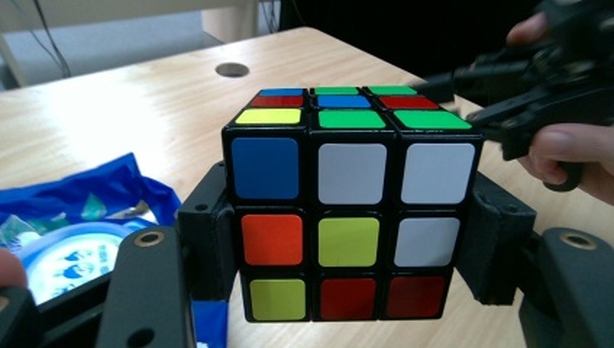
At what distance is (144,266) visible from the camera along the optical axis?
0.202ft

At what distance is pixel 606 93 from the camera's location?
0.178 metres

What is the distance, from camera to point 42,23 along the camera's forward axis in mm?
1185

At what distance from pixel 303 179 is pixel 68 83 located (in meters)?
0.440

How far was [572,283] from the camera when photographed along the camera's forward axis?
55 millimetres

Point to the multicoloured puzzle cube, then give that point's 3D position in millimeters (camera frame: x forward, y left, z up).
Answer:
[348, 218], at (81, -11, -11)

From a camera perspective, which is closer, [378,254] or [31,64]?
[378,254]

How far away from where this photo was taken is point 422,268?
0.283ft

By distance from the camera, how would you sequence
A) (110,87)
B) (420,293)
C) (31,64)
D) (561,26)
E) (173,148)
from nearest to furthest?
(420,293)
(561,26)
(173,148)
(110,87)
(31,64)

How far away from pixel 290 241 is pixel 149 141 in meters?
0.295

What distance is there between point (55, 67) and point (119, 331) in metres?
1.779

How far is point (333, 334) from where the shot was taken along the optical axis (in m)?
0.209

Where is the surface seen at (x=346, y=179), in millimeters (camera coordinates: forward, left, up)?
(77, -10, -1)

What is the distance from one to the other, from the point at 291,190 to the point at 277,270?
0.079 ft

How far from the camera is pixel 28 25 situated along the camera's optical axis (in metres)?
1.176

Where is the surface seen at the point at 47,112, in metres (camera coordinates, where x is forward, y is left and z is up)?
(0.340, 0.283, 0.067)

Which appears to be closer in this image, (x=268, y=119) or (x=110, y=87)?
(x=268, y=119)

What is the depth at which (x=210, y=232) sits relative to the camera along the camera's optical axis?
0.071m
